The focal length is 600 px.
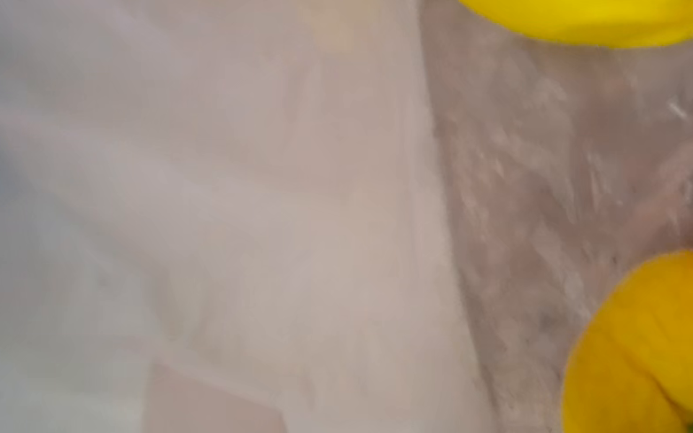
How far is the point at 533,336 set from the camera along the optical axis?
0.540 ft

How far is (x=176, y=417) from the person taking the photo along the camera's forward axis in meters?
0.23

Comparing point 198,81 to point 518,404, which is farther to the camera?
point 198,81

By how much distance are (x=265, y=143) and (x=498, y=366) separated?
104mm

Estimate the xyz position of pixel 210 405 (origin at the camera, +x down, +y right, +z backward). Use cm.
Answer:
(6.3, -4.7, -22.2)

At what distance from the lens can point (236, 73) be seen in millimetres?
215

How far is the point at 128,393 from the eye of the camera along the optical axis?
0.24 metres

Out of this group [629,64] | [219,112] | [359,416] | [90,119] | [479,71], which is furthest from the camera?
[90,119]

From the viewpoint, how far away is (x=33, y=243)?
270 millimetres

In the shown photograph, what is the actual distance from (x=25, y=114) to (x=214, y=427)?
0.498ft

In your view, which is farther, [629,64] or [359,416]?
[359,416]

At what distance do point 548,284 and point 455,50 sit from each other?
0.229ft

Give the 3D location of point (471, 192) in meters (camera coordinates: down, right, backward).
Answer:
(-0.007, 0.038, -0.173)

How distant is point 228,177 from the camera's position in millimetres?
217

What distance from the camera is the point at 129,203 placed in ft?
0.79

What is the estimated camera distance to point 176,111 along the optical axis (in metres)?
0.23

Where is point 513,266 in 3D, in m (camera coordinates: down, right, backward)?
(0.014, 0.049, -0.167)

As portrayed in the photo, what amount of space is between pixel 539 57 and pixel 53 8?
20.5 cm

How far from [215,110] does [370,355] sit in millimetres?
99

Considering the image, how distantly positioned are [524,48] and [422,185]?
48 mm

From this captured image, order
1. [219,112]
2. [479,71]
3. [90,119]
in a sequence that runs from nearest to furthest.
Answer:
[479,71]
[219,112]
[90,119]

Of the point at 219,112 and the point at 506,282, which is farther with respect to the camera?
the point at 219,112

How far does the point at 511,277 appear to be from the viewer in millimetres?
167
